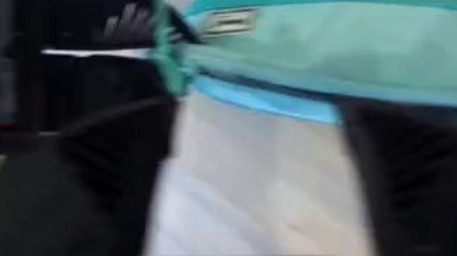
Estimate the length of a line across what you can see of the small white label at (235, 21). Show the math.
True span: about 3.4 cm
Opposite edges: (204, 25), (255, 19)
Apparent span = sqrt((255 - 204)^2 + (25 - 19)^2) = 51 px
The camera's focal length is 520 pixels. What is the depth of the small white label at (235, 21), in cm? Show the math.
Distance from the camera = focal length * true span / apparent span = 520 * 3.4 / 51 = 34.7 cm
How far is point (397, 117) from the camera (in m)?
0.163
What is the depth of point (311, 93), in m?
0.270
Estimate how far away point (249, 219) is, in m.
0.422
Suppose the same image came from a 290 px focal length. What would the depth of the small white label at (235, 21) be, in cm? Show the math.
Distance from the camera = focal length * true span / apparent span = 290 * 3.4 / 51 = 19.3 cm
